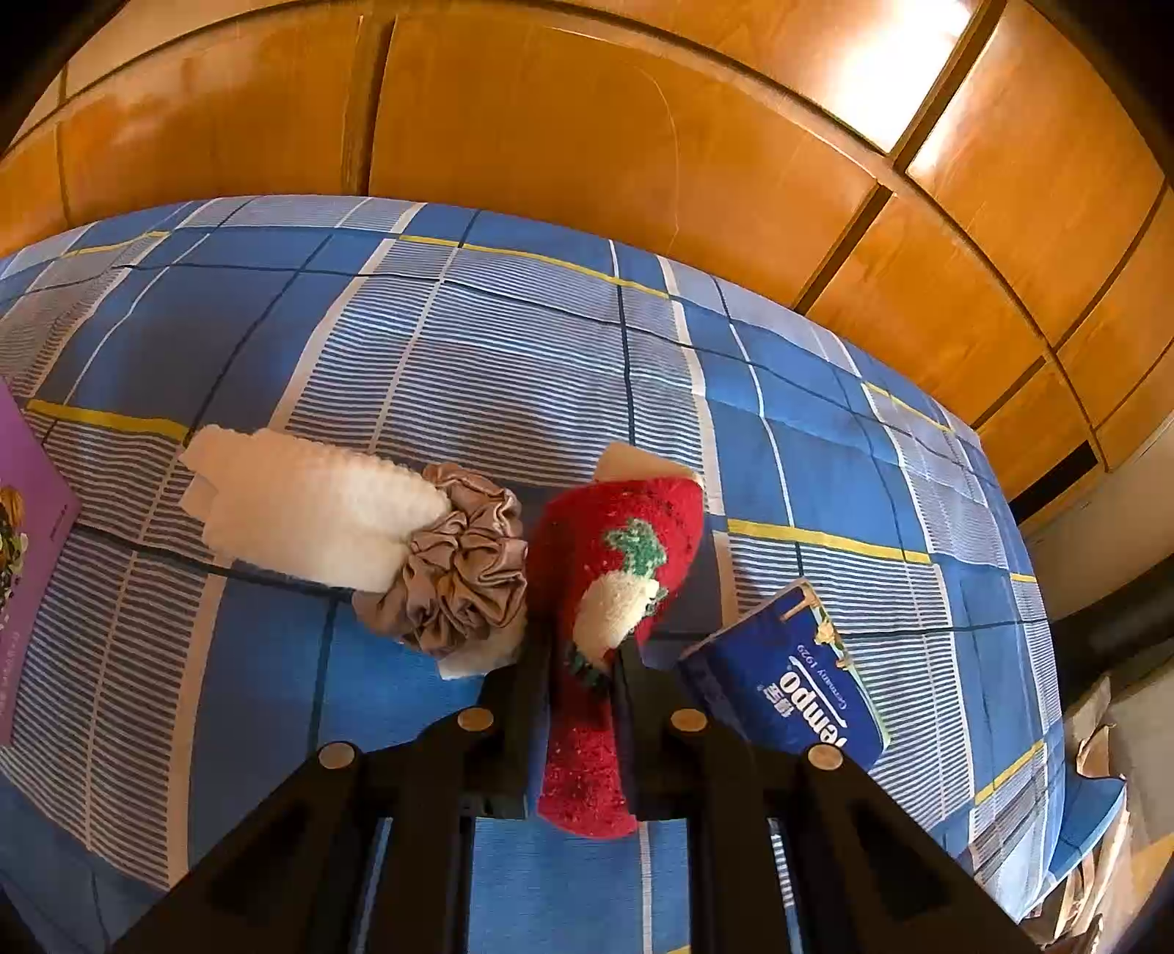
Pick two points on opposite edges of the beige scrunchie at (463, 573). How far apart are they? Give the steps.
True size ≈ 3.0 cm
Opposite edges: (408, 542), (521, 604)
Size in pixels = √((521 - 408)² + (604 - 542)²) = 129 px
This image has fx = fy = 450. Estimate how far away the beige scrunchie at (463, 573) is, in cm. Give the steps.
Depth = focal length · true size / size in pixels = 450 · 3.0 / 129 = 10.5 cm
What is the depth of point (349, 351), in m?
0.157
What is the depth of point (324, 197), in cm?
21.9
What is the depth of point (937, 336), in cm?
33.1
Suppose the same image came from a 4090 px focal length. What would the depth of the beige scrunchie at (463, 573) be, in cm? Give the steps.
Depth = focal length · true size / size in pixels = 4090 · 3.0 / 129 = 95.1 cm
